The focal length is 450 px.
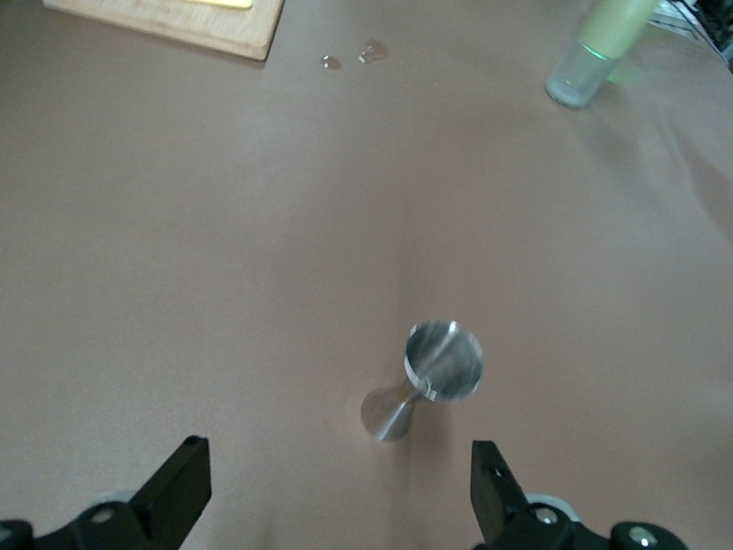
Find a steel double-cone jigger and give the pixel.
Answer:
(430, 375)

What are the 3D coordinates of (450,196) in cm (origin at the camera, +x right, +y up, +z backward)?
(9.0, 9.4, -49.7)

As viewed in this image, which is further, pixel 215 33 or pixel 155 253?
pixel 215 33

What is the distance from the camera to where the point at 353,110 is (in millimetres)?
531

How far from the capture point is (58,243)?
34.7 cm

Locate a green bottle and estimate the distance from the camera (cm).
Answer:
[594, 45], 60.3 cm

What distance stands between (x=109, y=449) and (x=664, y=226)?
0.651 metres

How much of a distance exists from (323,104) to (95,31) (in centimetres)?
26.0

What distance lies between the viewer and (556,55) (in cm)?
75.2

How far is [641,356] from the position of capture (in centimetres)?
44.6

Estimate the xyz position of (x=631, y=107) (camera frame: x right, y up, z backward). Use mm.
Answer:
(430, 286, -724)

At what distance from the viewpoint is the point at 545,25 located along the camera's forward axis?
0.806 m

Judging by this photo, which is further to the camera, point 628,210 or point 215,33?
point 628,210

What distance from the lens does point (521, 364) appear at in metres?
0.403

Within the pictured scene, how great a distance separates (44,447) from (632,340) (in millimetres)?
509

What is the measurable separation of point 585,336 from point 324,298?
26.4 cm

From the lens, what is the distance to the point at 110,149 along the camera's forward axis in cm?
40.8

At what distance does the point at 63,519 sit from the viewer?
25.9 centimetres

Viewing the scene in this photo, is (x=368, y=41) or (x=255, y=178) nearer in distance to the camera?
(x=255, y=178)
